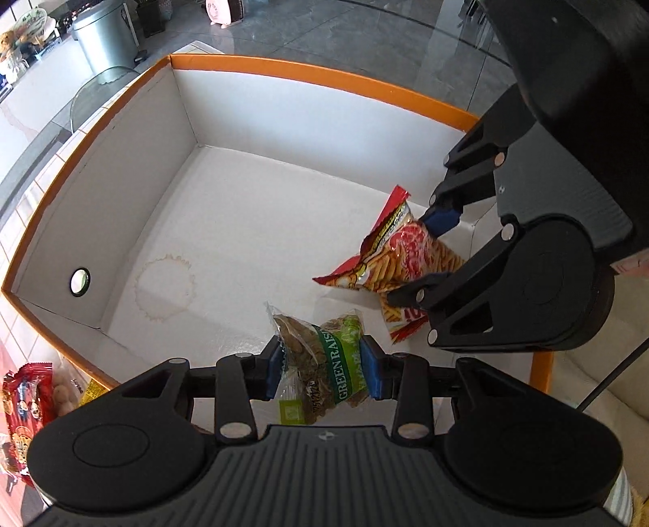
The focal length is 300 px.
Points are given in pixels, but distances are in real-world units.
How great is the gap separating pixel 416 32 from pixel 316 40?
57.4cm

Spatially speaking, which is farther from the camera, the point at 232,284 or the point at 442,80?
the point at 442,80

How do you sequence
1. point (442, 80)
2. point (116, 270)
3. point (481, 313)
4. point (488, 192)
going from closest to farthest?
point (481, 313)
point (488, 192)
point (116, 270)
point (442, 80)

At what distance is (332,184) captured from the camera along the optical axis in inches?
10.06

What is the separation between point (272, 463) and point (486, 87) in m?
1.440

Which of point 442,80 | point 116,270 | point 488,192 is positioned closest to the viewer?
point 488,192

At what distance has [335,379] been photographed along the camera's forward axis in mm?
131

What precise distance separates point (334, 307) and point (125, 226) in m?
0.180

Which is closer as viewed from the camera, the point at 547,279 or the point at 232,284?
the point at 547,279

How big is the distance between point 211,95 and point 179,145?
0.058 metres

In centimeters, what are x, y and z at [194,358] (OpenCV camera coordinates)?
(-9.4, 6.3, 19.8)

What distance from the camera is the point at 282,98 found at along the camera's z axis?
0.657ft

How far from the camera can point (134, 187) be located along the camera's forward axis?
0.200 m

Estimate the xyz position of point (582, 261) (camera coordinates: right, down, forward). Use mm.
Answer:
(79, -3, 67)

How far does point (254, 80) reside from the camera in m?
0.187

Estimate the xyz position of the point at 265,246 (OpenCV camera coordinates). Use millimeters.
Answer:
(-46, -20, 231)

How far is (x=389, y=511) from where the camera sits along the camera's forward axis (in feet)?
0.128

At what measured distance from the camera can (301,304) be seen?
21.8 cm

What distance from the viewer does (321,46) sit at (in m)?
0.996

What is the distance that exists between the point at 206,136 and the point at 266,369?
9.73 inches

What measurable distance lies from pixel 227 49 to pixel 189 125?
1.134 metres

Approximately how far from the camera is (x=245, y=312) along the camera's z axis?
0.699ft

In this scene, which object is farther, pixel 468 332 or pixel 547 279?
pixel 468 332
